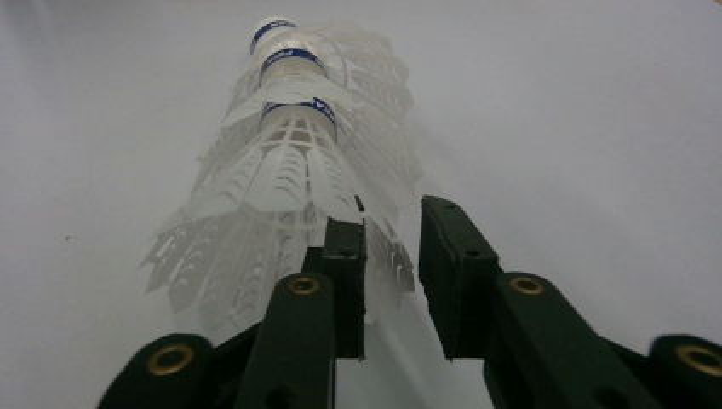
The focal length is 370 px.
1. Which has the larger distance to the camera, the spot at pixel column 470, row 251 or the spot at pixel column 133, row 126?
spot at pixel column 133, row 126
2. Farther one, the spot at pixel column 275, row 38 or the spot at pixel column 513, row 50?
spot at pixel column 513, row 50
3. i need the depth for the spot at pixel column 658, row 307
I need it in cm. Digits only.
13.1
4. Which would the camera see as farther away: the spot at pixel column 508, row 103 or the spot at pixel column 353, row 374?
spot at pixel column 508, row 103
5. Checking: how far is the spot at pixel column 133, row 126 from the spot at pixel column 658, row 307? I need it in cm. Digits only.
20.8
6. Estimate, in the real 3D scene, the distance from the spot at pixel column 275, row 38 to the spot at pixel column 353, row 374. I need it in cm. Digits only.
11.1
